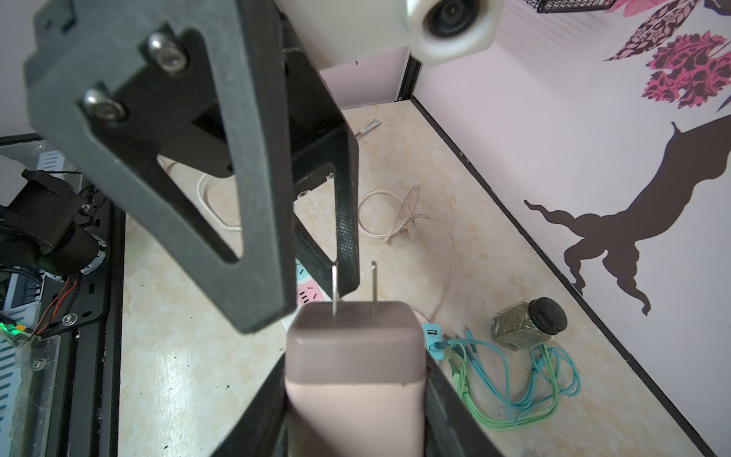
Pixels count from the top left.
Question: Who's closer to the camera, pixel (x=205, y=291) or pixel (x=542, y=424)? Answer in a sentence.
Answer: The closer one is pixel (x=205, y=291).

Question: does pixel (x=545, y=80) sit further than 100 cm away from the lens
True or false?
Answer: False

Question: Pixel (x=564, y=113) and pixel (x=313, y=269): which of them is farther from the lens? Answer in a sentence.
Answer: My answer is pixel (x=564, y=113).

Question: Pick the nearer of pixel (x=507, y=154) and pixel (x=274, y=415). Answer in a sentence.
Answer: Pixel (x=274, y=415) is nearer.

